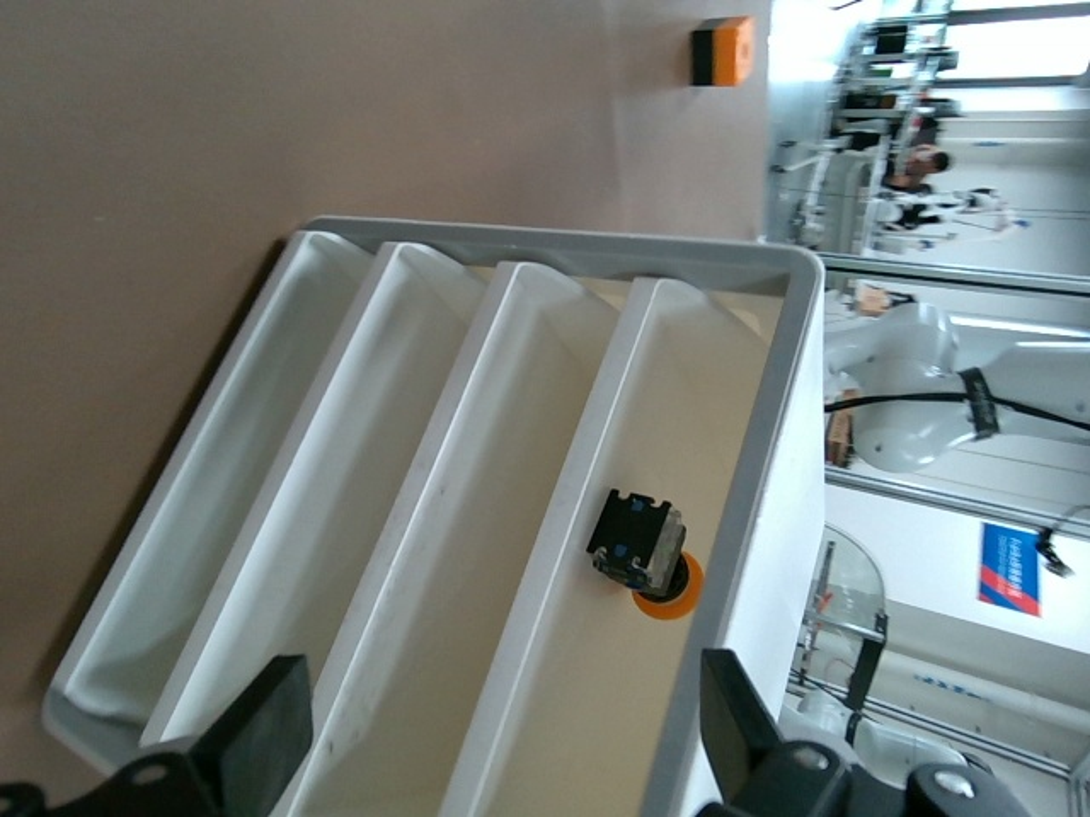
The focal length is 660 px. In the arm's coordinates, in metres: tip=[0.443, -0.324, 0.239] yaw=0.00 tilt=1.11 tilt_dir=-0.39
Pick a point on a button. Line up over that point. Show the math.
Button: pixel (644, 548)
Spot straight below the gripper: (4, 458)
Gap right in the picture ≈ 0.117 m
Gap up in the picture ≈ -0.043 m
Picture right, in the arm's axes = (cos(yaw), sin(yaw)) = (cos(0.00), sin(0.00)) = (1.000, 0.000)
Picture up, in the arm's axes = (-sin(yaw), cos(yaw)) = (0.000, 1.000)
Move = gap right * picture right + gap up * picture up = 0.117 * (1.000, 0.000) + (-0.043) * (0.000, 1.000) = (0.117, -0.043) m
Goal = tip + move = (0.443, -0.324) + (0.117, -0.043) = (0.560, -0.367) m
Distance to move = sqrt(0.117^2 + (-0.043)^2) = 0.125 m
Lined up before the move (within 0.02 m)? 0.125 >= 0.02, so no
